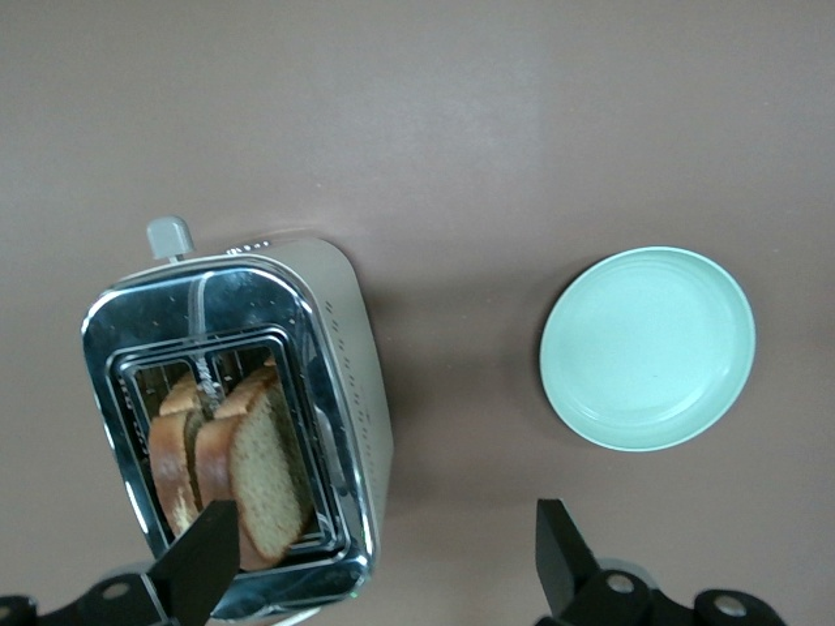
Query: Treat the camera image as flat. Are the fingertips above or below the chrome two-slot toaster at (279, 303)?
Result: below
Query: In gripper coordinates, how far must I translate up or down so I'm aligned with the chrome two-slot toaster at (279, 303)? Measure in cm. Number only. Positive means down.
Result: -5.9
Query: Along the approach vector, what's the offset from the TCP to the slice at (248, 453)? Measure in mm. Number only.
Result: 128
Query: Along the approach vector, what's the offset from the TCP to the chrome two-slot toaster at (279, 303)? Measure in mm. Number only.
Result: 136
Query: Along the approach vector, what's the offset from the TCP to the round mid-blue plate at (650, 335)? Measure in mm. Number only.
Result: 323
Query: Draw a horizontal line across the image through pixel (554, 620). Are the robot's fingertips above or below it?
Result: above
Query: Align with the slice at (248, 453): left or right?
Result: left
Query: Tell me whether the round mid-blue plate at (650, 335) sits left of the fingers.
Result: no
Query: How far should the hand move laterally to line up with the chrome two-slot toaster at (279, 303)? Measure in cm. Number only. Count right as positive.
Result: -7.3
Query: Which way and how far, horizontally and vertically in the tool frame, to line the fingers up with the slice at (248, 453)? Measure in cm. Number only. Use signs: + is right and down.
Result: -9.1, 2.8
